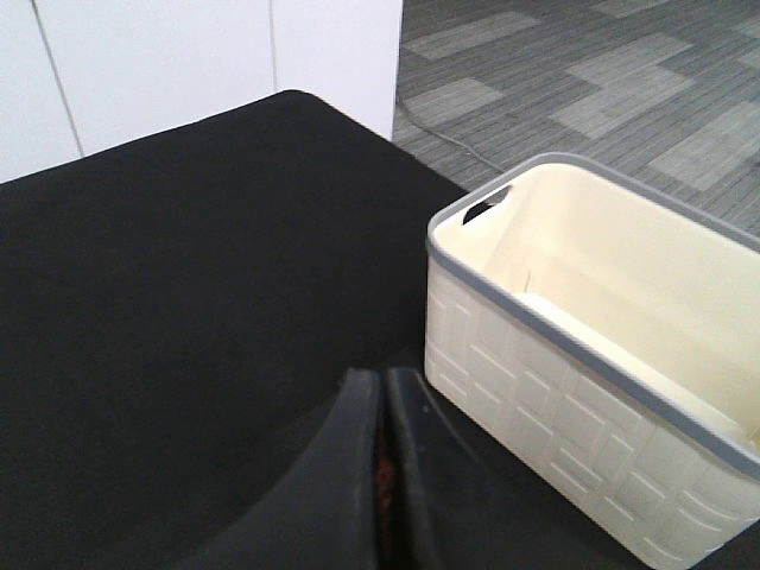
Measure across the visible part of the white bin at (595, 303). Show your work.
Physical size: about 37.9 cm
Opposite edges: (592, 162), (592, 518)
Apparent size = 518 - 162 = 356 px
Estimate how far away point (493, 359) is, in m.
0.558
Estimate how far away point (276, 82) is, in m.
1.239
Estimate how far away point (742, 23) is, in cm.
374.1
